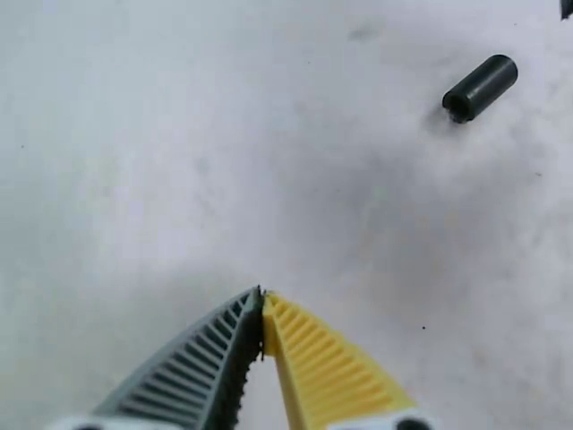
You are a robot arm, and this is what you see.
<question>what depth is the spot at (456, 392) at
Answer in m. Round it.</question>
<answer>Roughly 0.15 metres from the viewpoint.</answer>
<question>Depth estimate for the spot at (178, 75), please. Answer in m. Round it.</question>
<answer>0.21 metres or so.</answer>
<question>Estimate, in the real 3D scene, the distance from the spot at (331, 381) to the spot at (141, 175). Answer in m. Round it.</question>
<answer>Best guess: 0.14 metres.</answer>
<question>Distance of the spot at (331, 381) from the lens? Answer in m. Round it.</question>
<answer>It's 0.09 metres away.</answer>
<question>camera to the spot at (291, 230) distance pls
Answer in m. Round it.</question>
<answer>About 0.18 metres from the camera.</answer>
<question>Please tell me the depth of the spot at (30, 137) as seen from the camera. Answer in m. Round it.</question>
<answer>The spot at (30, 137) sits about 0.20 metres away.</answer>
